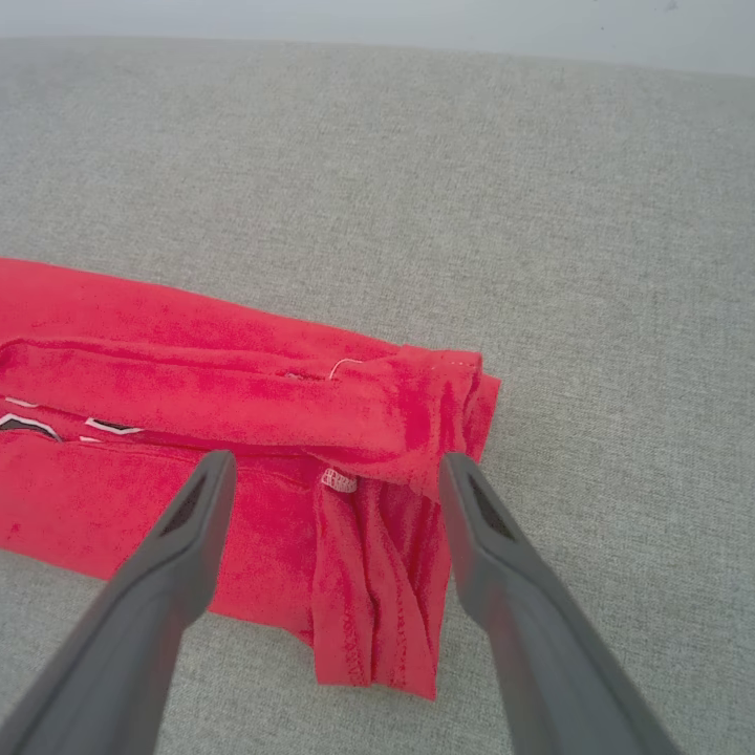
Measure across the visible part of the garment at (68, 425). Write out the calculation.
True span ≈ 13.3 cm
Endpoints: (39, 559), (101, 276)
Span in the image = √((101 − 39)² + (559 − 276)²) = 290 px
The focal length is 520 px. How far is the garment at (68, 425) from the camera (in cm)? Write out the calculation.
Distance from the camera = focal length × true span / span in the image = 520 × 13.3 / 290 = 23.8 cm
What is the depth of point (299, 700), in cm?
19.0
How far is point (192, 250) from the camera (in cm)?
27.9
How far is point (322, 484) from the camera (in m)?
0.196
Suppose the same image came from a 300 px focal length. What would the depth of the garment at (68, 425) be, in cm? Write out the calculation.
Distance from the camera = focal length × true span / span in the image = 300 × 13.3 / 290 = 13.8 cm
